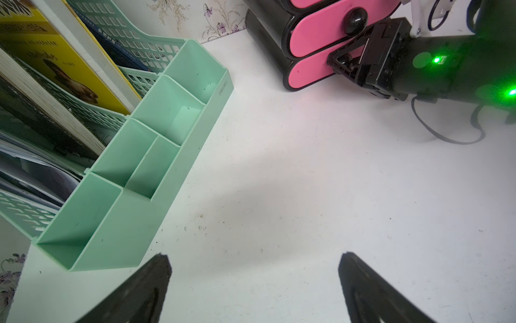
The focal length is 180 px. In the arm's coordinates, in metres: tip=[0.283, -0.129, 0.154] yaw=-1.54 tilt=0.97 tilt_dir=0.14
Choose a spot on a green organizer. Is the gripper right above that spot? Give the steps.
Green organizer: pixel (99, 233)
Where the gripper would land: (273, 263)
Offset right in the image ≈ -0.172 m
Offset up in the image ≈ 0.024 m
Image right, in the arm's axes = (cos(yaw), sin(yaw)) = (cos(-1.54), sin(-1.54)) = (0.031, -1.000)
Image up, in the arm's axes = (-sin(yaw), cos(yaw)) = (1.000, 0.031)
Move = offset right × image right + offset up × image up = -0.172 × (0.031, -1.000) + 0.024 × (1.000, 0.031) = (0.019, 0.173) m
Goal = tip + move = (0.283, -0.129) + (0.019, 0.173) = (0.302, 0.044) m
Length of the move = √(0.019² + 0.173²) = 0.174 m
Lined up (within 0.02 m)? 0.174 ≥ 0.02, so no
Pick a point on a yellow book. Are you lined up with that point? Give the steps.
Yellow book: pixel (42, 36)
Where the gripper would land: (273, 263)
Offset right in the image ≈ -0.283 m
Offset up in the image ≈ 0.247 m
Image right, in the arm's axes = (cos(yaw), sin(yaw)) = (cos(-1.54), sin(-1.54)) = (0.031, -1.000)
Image up, in the arm's axes = (-sin(yaw), cos(yaw)) = (1.000, 0.031)
Move = offset right × image right + offset up × image up = -0.283 × (0.031, -1.000) + 0.247 × (1.000, 0.031) = (0.238, 0.291) m
Goal = tip + move = (0.283, -0.129) + (0.238, 0.291) = (0.521, 0.162) m
Length of the move = √(0.238² + 0.291²) = 0.376 m
Lined up (within 0.02 m)? 0.376 ≥ 0.02, so no
